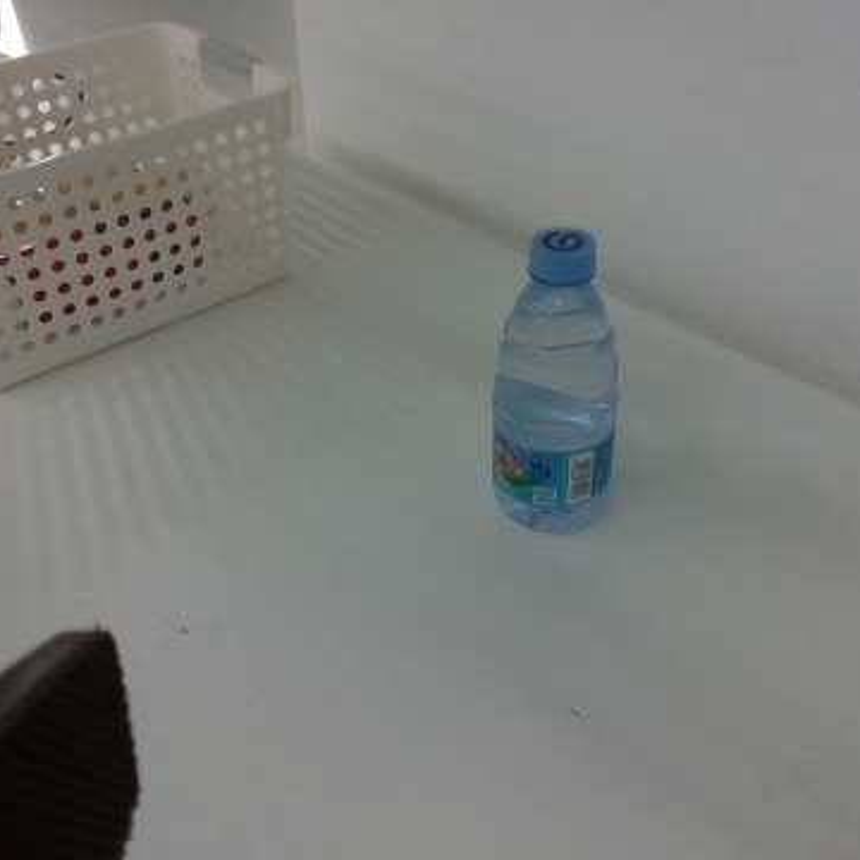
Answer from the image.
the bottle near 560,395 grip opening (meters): 0.061
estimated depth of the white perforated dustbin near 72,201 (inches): 26.0
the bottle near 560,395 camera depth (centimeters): 53.0
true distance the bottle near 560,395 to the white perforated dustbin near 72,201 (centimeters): 33.8
